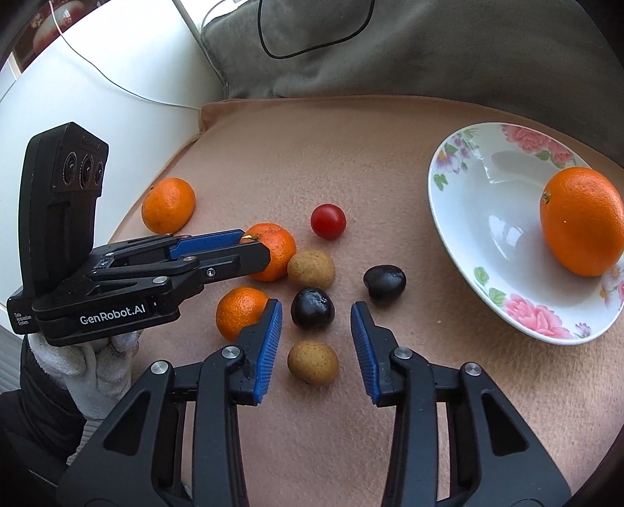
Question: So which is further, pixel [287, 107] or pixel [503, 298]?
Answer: pixel [287, 107]

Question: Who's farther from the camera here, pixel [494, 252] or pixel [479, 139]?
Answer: pixel [479, 139]

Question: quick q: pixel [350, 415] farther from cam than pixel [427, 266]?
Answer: nope

